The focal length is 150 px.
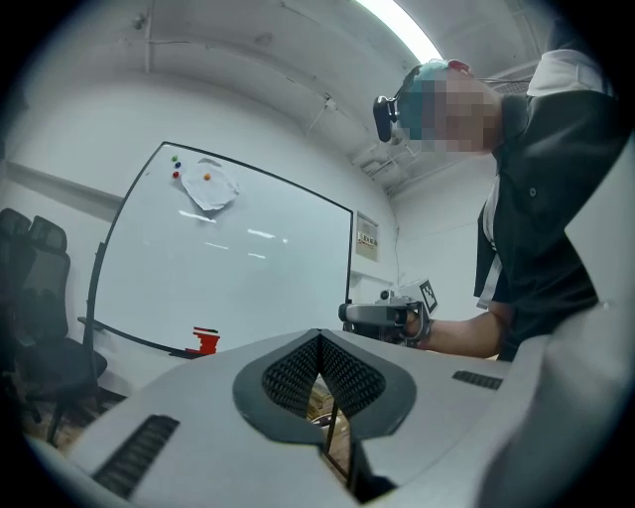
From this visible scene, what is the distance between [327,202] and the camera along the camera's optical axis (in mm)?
893

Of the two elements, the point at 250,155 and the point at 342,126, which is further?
the point at 342,126

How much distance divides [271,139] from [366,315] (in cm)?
171.9

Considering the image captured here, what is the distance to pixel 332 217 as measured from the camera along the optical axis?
88.8 centimetres

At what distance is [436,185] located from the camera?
1796mm

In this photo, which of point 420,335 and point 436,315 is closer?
point 420,335

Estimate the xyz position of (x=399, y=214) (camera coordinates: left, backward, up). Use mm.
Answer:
(-1333, -2247, 654)

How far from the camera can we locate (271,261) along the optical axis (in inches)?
25.72

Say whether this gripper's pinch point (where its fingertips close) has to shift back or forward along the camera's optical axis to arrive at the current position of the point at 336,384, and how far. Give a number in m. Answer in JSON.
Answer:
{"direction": "back", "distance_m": 0.032}

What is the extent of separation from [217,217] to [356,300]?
1.493 meters

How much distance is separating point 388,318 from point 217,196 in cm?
75.1

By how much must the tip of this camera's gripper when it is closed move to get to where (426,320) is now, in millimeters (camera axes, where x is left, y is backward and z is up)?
(-169, -93, -56)

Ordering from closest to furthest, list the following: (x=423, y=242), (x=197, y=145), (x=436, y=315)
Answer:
(x=197, y=145) → (x=436, y=315) → (x=423, y=242)

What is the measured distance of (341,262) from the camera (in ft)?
2.802

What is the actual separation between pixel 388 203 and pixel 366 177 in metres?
0.585

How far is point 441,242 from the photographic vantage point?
1.645 metres

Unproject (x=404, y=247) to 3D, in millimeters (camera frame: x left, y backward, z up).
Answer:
(-1292, -2070, 105)

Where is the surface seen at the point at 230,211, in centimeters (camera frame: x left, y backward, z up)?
(38.9, -60.0, 19.1)

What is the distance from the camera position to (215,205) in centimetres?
55.8

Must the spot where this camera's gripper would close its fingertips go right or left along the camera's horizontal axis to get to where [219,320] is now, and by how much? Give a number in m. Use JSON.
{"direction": "left", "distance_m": 0.392}

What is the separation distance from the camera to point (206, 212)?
1.792ft

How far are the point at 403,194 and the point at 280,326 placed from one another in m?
2.647

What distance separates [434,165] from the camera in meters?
1.743

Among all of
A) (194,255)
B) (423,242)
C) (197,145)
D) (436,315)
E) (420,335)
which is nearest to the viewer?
(420,335)

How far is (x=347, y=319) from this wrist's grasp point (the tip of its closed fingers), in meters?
0.097

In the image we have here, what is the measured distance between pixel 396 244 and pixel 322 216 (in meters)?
1.790

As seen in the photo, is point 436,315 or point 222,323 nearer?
point 222,323
